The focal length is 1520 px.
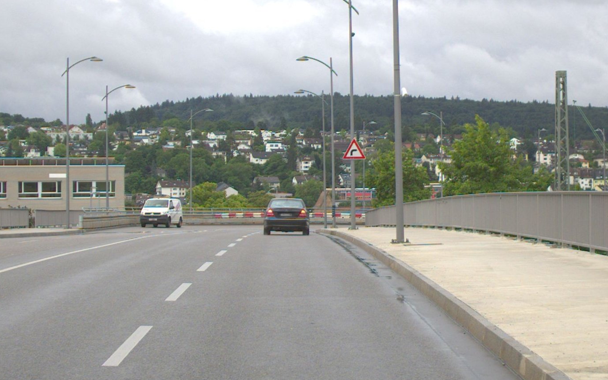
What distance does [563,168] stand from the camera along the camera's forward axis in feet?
256

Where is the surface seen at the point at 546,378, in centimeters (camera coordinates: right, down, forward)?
(168, 130, 1054)

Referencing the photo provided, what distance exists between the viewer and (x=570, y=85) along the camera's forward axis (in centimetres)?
7115

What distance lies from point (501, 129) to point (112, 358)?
2657 inches

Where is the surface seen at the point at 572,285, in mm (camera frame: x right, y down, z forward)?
(3132, 1104, 17701)

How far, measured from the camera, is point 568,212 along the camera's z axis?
26897 millimetres

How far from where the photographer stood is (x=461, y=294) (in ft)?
56.2

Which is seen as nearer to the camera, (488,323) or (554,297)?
(488,323)

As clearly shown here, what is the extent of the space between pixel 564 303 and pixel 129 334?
183 inches

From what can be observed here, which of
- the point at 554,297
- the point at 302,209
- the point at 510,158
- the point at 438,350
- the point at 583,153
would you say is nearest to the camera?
the point at 438,350

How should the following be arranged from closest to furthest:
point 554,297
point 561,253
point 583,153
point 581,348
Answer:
point 581,348
point 554,297
point 561,253
point 583,153

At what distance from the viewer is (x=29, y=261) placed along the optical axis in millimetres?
24552

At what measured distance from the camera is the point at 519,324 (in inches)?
549

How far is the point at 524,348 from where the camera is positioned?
1217 centimetres

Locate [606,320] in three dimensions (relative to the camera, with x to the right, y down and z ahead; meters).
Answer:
(2.76, 1.19, 13.88)

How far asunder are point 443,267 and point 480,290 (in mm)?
3889

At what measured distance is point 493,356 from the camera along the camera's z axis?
13009mm

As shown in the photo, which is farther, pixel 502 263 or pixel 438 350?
pixel 502 263

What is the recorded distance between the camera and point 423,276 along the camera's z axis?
69.4 ft

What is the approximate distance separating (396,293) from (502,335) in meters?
6.05

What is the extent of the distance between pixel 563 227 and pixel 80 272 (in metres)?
9.60

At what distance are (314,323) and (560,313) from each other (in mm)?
2495
